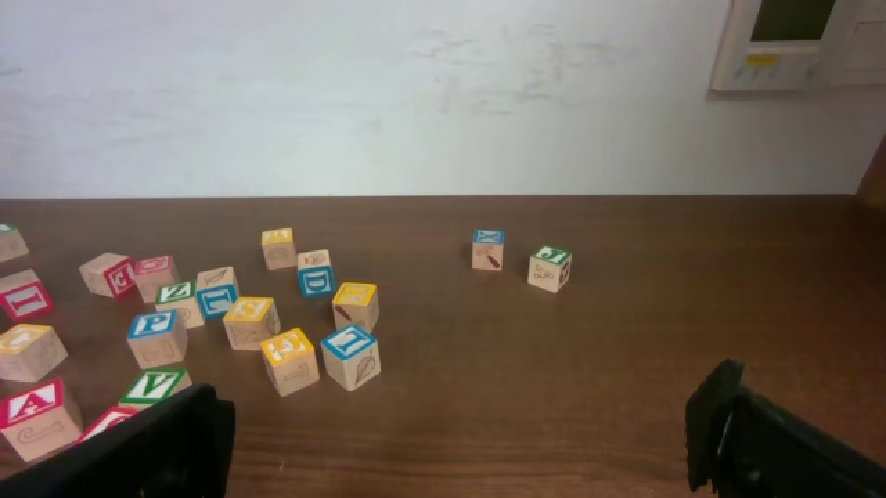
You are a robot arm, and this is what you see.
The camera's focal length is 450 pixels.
The planar move that aligns the end effector with the wooden cube @ 42,428 is 25 cm to the left and 14 cm down.
The side-to-side move that centers the gripper on the plain-faced cube @ 352,358 is 6 cm to the left.
Relative to my fingers, the yellow-faced cube @ 291,354 is on my left.
The approach-axis offset between the TCP and the yellow-faced cube @ 291,354 is 18 cm.
The z-distance from the camera to the plain-faced cube @ 352,358 is 31 cm.
